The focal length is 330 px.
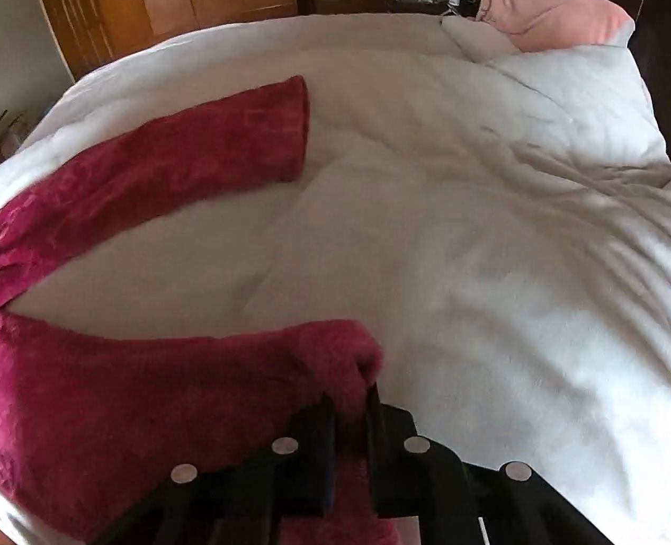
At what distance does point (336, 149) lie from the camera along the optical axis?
0.32 meters

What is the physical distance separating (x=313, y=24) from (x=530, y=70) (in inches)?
38.76

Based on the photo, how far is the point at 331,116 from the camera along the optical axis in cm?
34.6

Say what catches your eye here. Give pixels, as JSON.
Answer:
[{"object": "white cover", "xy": [510, 271]}, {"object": "pink pillow", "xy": [553, 12]}, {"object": "wooden wardrobe", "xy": [166, 2]}, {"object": "pants", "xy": [113, 378]}]

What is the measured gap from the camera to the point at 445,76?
384 millimetres

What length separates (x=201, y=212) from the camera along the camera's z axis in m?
0.30

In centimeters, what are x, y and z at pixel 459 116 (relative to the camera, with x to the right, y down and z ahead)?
(15.0, -19.7, 35.2)

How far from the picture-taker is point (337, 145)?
32.0 centimetres

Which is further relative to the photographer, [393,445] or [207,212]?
[207,212]

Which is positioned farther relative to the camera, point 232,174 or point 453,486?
point 232,174

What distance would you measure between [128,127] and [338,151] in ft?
1.09

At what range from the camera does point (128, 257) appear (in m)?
0.28

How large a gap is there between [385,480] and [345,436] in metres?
0.03

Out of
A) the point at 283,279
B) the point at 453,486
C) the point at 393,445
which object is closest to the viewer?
the point at 453,486

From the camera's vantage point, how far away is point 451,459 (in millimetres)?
67

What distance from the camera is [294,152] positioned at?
31.2 cm

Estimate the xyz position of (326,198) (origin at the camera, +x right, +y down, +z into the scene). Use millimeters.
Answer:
(-7, -59, 256)

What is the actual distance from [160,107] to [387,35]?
84.7 centimetres
